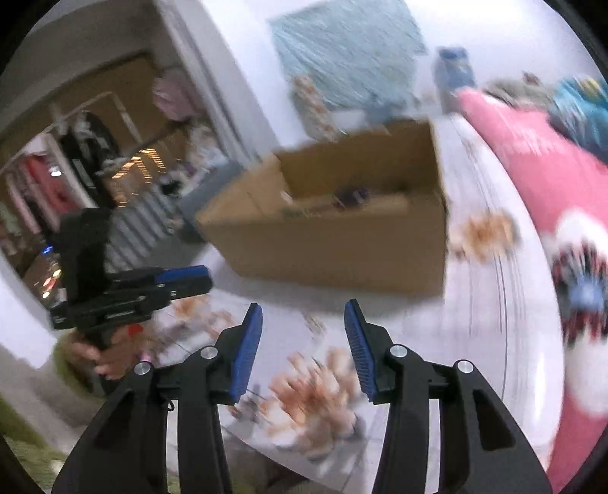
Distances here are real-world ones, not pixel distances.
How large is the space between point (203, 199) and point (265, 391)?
1605mm

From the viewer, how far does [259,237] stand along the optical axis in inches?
9.09

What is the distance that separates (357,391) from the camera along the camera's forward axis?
0.17 meters

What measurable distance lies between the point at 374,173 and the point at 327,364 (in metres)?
0.29

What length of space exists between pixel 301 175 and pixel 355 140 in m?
0.13

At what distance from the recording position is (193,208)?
1534 millimetres

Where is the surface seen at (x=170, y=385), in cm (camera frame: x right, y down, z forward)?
(-4.2, 4.3, 5.7)

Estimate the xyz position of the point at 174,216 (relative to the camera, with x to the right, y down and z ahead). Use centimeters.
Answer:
(-147.3, -40.9, 240.6)

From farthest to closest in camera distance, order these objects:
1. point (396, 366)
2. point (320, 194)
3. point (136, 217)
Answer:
point (136, 217) > point (320, 194) > point (396, 366)

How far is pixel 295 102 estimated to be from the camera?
6.383 feet

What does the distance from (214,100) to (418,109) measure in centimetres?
177.1

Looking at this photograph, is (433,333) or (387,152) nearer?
(433,333)

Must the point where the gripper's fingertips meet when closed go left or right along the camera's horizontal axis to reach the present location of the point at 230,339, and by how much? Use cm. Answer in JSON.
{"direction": "left", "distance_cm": 2.9}

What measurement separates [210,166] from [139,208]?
3.917 feet

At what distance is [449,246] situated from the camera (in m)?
0.23

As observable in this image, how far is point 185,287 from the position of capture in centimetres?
18.3

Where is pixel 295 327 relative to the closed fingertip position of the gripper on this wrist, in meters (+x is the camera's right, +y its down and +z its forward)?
(-0.008, 0.045, 0.113)

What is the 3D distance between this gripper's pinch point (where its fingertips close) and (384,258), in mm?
86

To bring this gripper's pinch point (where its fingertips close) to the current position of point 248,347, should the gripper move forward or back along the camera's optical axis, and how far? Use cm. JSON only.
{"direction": "back", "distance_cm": 4.5}

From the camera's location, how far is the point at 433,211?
12.6cm

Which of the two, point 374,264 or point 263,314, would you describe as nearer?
point 374,264

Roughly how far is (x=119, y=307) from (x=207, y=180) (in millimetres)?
1603

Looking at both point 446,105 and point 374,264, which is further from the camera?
point 446,105

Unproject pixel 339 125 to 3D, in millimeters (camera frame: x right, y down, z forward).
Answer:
(364, -1220, 2016)

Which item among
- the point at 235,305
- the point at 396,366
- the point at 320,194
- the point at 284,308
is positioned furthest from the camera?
the point at 320,194

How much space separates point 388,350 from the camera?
75 mm

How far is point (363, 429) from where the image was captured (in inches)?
5.42
